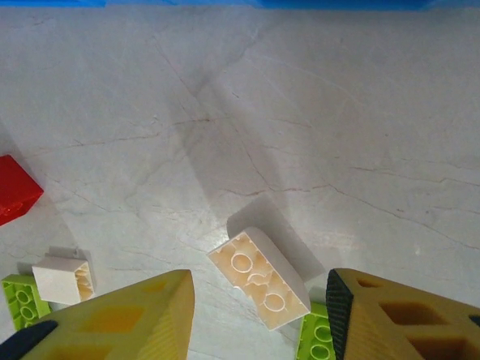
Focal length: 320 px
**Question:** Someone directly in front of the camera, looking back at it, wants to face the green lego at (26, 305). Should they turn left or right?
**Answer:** right

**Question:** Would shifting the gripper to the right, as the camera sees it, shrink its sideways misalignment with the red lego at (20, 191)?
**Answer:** no

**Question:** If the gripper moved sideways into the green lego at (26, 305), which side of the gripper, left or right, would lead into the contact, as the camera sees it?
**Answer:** left

